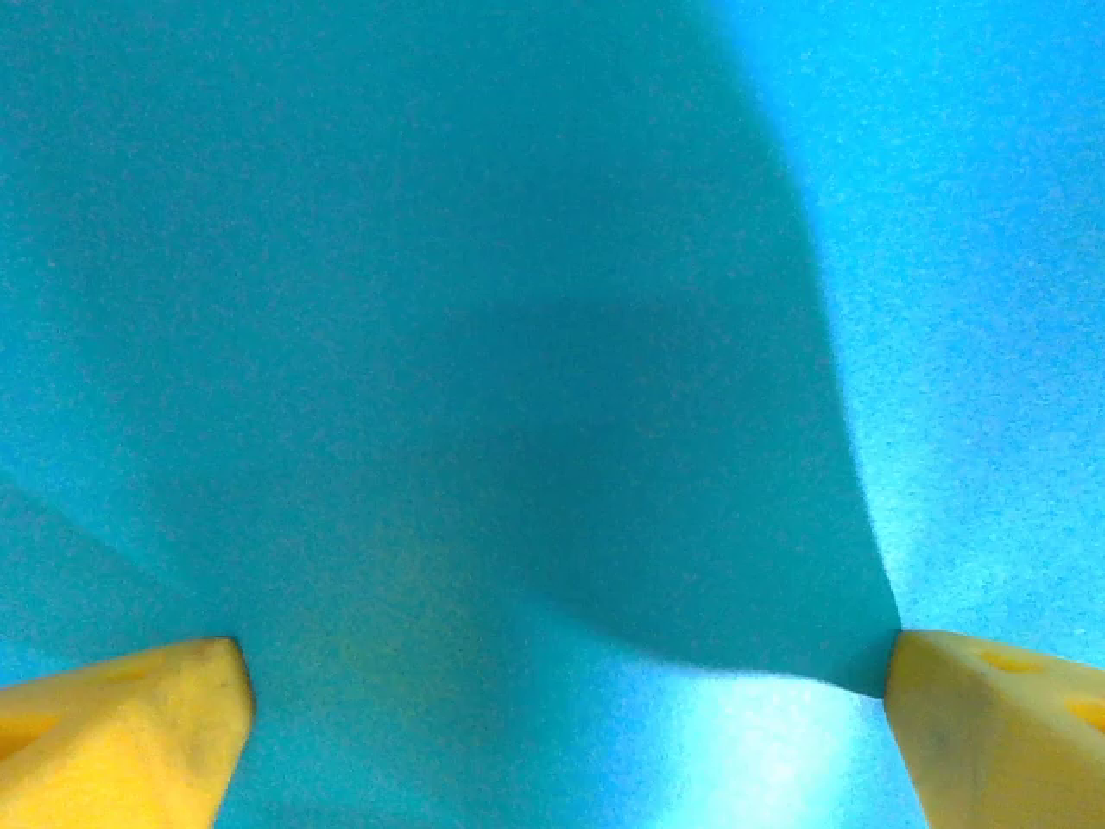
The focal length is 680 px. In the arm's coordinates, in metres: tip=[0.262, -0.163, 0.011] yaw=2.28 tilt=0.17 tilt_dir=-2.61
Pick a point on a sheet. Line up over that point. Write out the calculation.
Sheet: pixel (518, 344)
Where the gripper would land: (564, 666)
Gap right in the picture ~ -0.006 m
Gap up in the picture ~ 0.046 m
Picture right, in the arm's axes = (cos(yaw), sin(yaw)) = (cos(2.28), sin(2.28)) = (-0.651, 0.759)
Picture up, in the arm's axes = (-sin(yaw), cos(yaw)) = (-0.759, -0.651)
Move = gap right * picture right + gap up * picture up = -0.006 * (-0.651, 0.759) + 0.046 * (-0.759, -0.651) = (-0.031, -0.035) m
New position = tip + move = (0.262, -0.163) + (-0.031, -0.035) = (0.231, -0.198) m
Distance to move = sqrt((-0.031)**2 + (-0.035)**2) = 0.047 m
Lined up already (within 0.02 m)? 0.047 >= 0.02, so no
